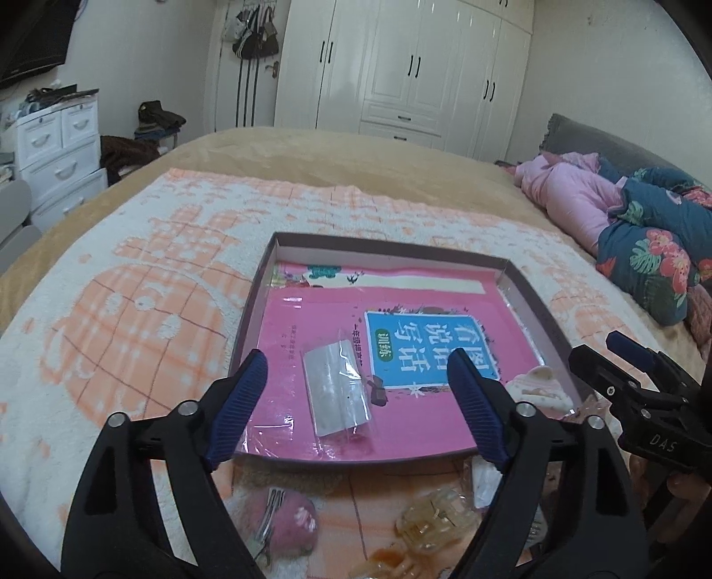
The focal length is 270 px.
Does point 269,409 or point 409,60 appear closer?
point 269,409

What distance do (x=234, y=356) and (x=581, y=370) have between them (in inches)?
8.39

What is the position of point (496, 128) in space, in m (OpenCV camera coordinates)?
(1.419, -1.566, 2.168)

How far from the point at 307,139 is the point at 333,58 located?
1.533 meters

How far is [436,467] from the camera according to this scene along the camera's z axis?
0.149 metres

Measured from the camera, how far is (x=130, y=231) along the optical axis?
0.293m

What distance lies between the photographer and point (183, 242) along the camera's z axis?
11.72 inches

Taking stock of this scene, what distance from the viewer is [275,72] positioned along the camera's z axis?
83.17 inches

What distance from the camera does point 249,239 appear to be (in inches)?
12.85

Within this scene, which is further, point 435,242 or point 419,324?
point 435,242

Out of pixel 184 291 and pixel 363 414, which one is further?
pixel 184 291

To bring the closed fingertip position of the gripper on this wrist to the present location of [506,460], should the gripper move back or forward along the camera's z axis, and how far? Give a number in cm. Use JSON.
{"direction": "back", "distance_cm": 7.7}

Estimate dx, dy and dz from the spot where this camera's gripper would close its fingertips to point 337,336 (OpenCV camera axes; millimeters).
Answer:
(-15, 10, 99)

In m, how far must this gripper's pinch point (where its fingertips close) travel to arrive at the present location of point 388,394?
0.082

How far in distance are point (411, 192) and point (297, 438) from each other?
0.565 m

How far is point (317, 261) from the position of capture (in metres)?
0.301

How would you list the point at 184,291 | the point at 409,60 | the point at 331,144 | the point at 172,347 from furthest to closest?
the point at 409,60 > the point at 331,144 > the point at 184,291 > the point at 172,347

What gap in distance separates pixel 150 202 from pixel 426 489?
548 millimetres

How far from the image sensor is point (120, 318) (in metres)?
0.188

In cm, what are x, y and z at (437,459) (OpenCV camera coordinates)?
(5.6, 12.0, 15.4)

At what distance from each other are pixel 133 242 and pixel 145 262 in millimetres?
64

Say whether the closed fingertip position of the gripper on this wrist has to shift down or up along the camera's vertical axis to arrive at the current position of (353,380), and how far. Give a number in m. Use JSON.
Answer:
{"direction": "down", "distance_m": 0.030}

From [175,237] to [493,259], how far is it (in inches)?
16.41

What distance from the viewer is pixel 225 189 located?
0.453m

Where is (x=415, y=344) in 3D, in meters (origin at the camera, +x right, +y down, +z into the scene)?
(0.052, 0.053, 0.232)

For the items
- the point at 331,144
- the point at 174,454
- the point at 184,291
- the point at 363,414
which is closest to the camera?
the point at 174,454

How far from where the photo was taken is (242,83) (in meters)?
2.182
